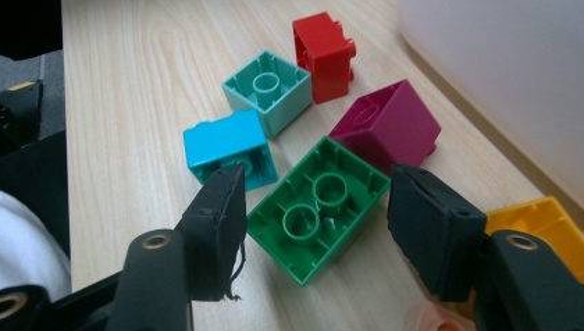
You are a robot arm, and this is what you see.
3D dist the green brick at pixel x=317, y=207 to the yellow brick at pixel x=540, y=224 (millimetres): 78
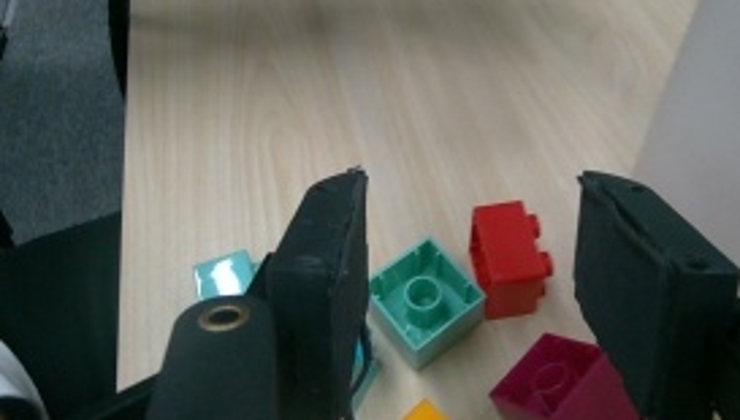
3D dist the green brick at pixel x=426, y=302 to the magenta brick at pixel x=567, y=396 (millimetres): 61
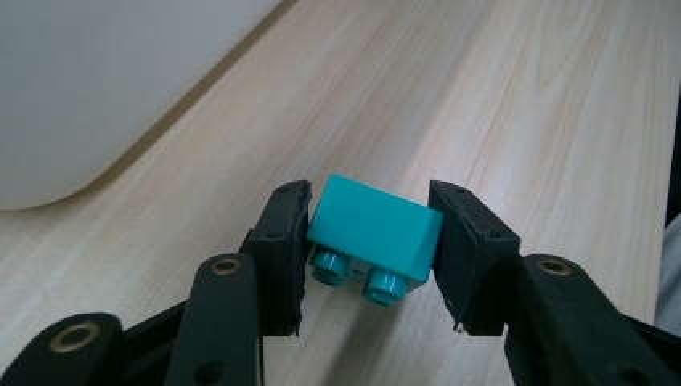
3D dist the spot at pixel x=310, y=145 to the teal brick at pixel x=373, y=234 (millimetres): 68
